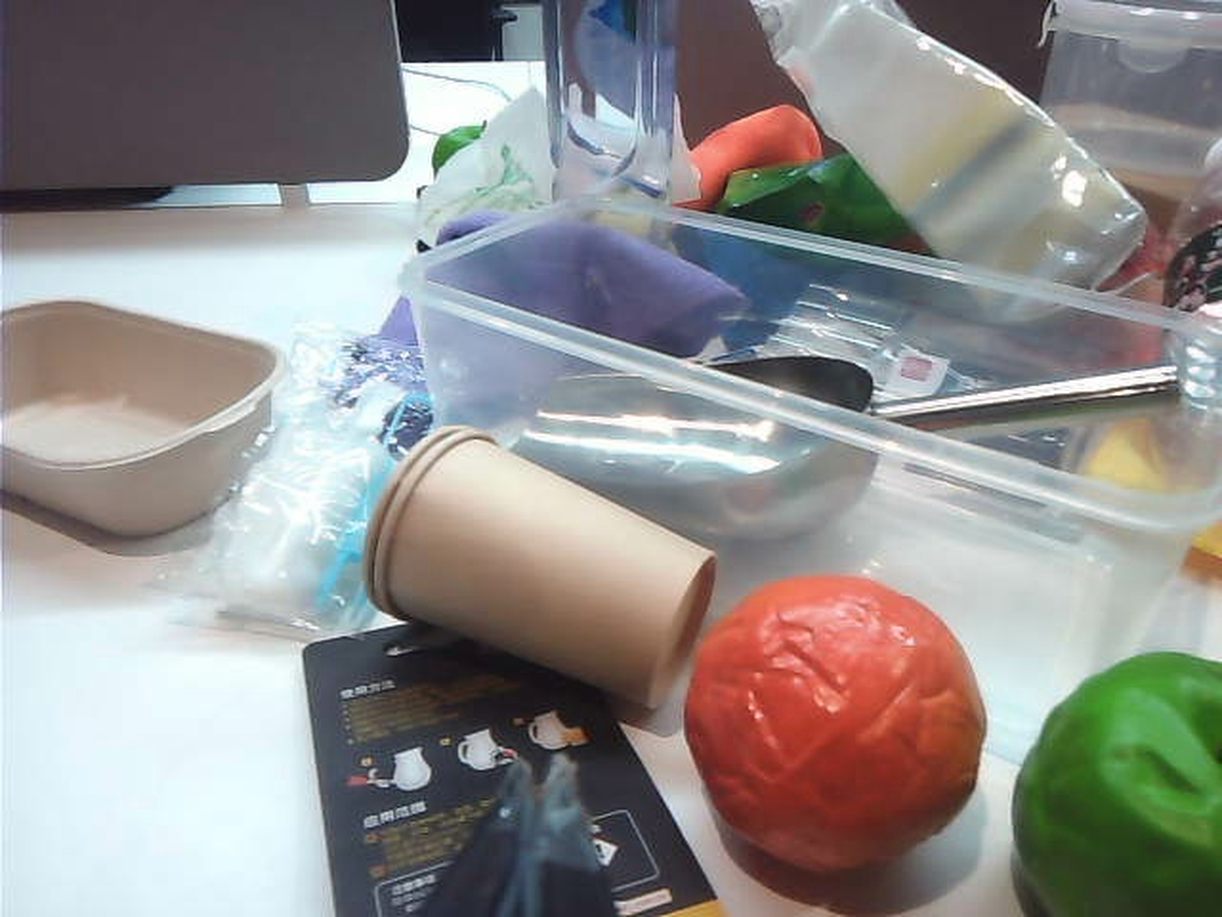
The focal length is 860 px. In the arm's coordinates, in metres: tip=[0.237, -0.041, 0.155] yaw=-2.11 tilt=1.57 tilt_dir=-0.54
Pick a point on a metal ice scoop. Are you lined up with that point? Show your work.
Metal ice scoop: pixel (697, 449)
Where the gripper would land if lowered straight down: below the picture
Error right in the picture ≈ 0.031 m
Error up in the picture ≈ 0.183 m
Picture right, in the arm's axes = (cos(yaw), sin(yaw)) = (cos(-2.11), sin(-2.11)) = (-0.513, -0.858)
Picture up, in the arm's axes = (-sin(yaw), cos(yaw)) = (0.858, -0.513)
Move = error right × picture right + error up × picture up = 0.031 × (-0.513, -0.858) + 0.183 × (0.858, -0.513) = (0.141, -0.120) m
Goal = tip + move = (0.237, -0.041) + (0.141, -0.120) = (0.378, -0.161) m
Distance to move = √(0.141² + (-0.120)²) = 0.185 m
Lined up (within 0.02 m)? 0.185 ≥ 0.02, so no
